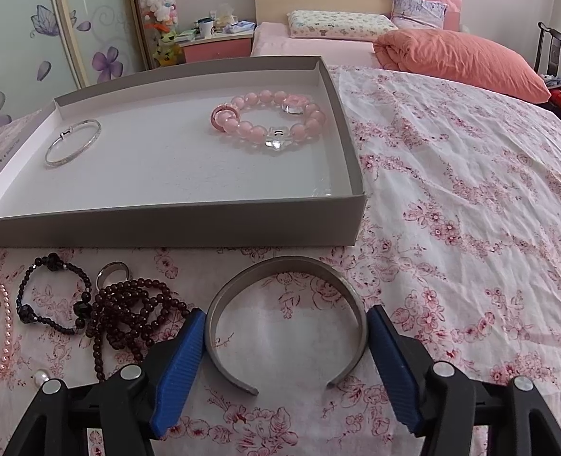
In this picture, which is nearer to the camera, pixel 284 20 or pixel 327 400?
pixel 327 400

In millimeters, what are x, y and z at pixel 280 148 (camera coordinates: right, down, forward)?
(0, -56, 202)

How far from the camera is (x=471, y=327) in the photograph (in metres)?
0.114

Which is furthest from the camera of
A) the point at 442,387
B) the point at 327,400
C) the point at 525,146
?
the point at 525,146

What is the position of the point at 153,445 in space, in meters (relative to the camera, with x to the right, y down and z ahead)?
(-0.053, 0.088, 0.087)

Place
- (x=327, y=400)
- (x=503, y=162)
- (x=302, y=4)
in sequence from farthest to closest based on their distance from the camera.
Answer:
(x=302, y=4) → (x=503, y=162) → (x=327, y=400)

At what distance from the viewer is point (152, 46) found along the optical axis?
169.8 cm

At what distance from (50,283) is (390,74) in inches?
15.74

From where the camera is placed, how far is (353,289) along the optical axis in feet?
0.416

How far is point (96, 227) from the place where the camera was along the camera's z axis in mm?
133

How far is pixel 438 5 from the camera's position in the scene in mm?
1406

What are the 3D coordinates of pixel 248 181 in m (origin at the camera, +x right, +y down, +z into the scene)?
(-0.020, -0.029, 0.182)

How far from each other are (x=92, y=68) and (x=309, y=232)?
180.9 centimetres

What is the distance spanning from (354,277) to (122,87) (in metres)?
0.309

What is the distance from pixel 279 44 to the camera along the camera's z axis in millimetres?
1340

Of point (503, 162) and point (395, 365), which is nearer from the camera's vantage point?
point (395, 365)

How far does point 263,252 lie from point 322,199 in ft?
0.145

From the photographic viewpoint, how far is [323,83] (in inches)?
9.36

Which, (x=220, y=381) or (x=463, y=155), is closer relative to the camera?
(x=220, y=381)

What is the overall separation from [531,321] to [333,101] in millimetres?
195

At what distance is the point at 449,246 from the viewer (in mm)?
145

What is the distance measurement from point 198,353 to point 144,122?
22.5cm

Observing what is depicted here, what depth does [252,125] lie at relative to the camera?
222 millimetres
